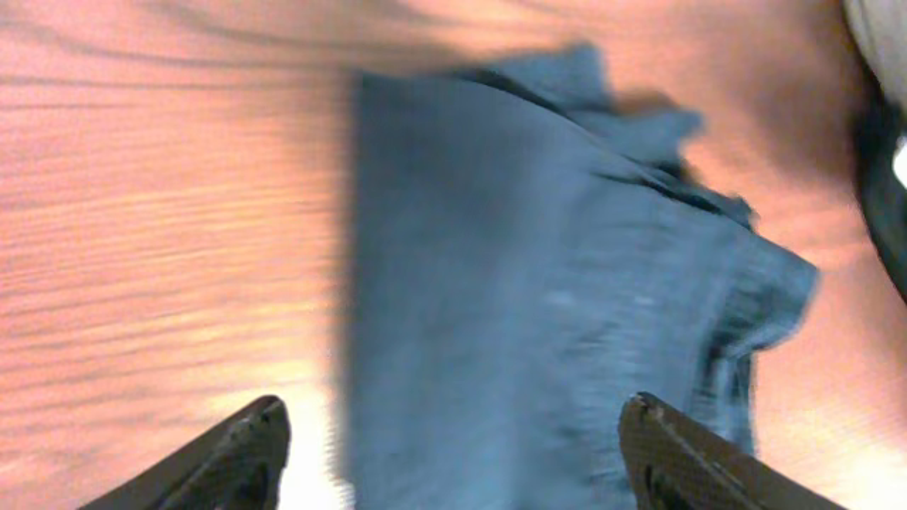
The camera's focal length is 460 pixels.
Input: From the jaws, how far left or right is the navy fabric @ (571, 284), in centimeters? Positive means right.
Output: 6.8
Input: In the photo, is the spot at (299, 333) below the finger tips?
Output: no
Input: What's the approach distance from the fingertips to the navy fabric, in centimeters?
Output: 16.5
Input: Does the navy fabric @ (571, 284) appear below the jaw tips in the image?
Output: no
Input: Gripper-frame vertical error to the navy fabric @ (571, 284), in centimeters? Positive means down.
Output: 6.1
